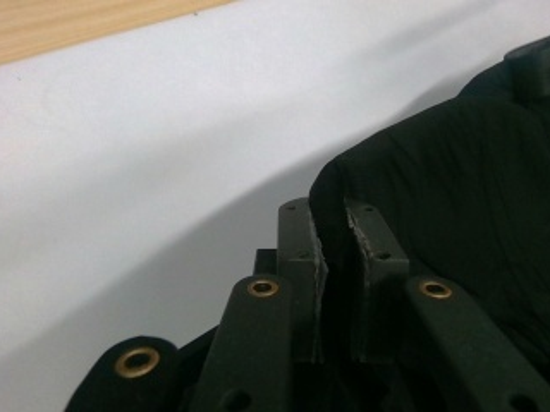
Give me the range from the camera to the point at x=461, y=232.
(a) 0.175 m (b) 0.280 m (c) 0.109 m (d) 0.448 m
a
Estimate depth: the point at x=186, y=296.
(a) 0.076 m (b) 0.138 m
b
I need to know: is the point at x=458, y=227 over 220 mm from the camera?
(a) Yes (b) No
b
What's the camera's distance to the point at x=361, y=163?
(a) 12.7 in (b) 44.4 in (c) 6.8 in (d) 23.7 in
c
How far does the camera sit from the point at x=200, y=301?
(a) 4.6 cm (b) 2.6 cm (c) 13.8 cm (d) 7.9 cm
c
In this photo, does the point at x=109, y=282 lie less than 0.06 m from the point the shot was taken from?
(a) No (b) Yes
a
